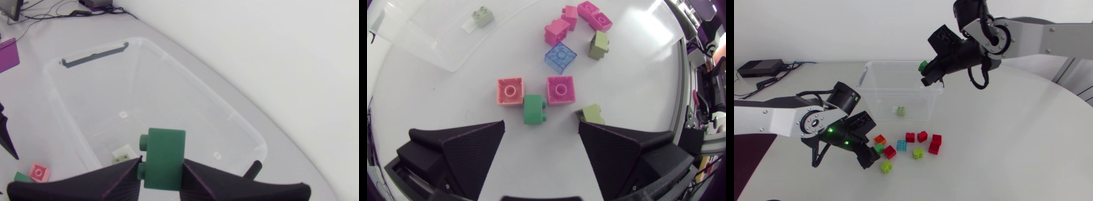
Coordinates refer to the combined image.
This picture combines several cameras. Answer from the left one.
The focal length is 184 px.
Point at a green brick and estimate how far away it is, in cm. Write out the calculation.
Location: (162, 158)
Endpoints: (158, 189), (163, 128)
Apparent span = sqrt((163 - 158)**2 + (189 - 128)**2) = 61 px
Real span ~ 3.4 cm
Distance = focal length * real span / apparent span = 184 * 3.4 / 61 = 10.3 cm
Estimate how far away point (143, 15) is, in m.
0.759
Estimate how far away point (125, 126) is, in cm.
39.1
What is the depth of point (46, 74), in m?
0.205
